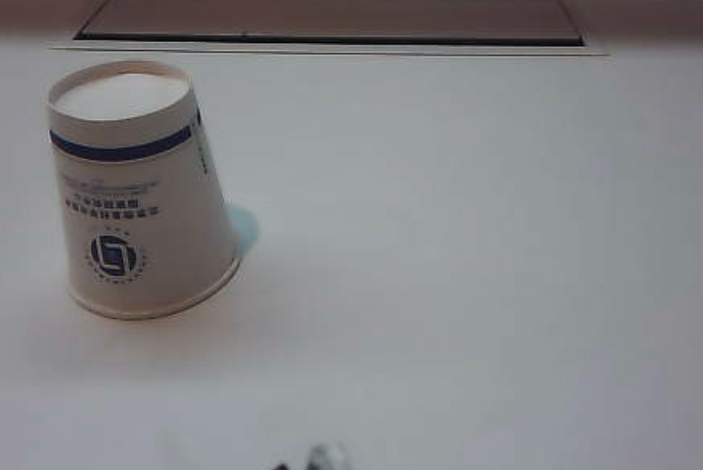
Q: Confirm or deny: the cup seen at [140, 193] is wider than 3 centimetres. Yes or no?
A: Yes
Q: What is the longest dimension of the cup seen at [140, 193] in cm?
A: ~10.7 centimetres
